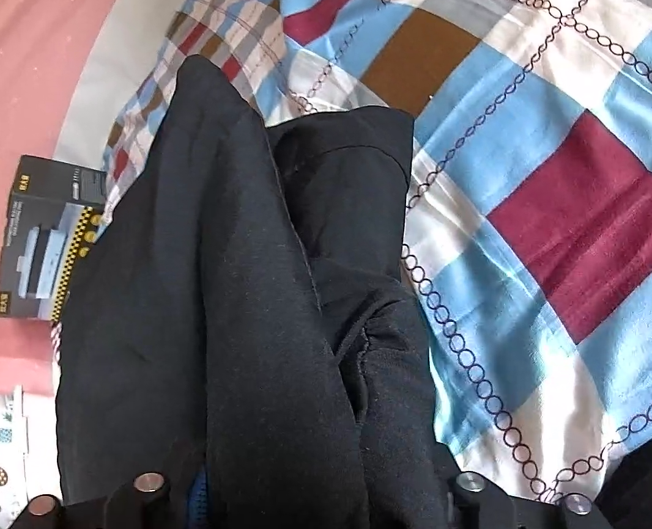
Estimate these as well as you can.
Operator: What's the distance from my viewpoint to point (x=342, y=240)?
Robot: 14.2 cm
Operator: Need to know the nearer one: point (x=131, y=143) or point (x=359, y=186).
Robot: point (x=359, y=186)
Operator: What is the distance between the camera and point (x=431, y=24)?
Robot: 19.9 cm
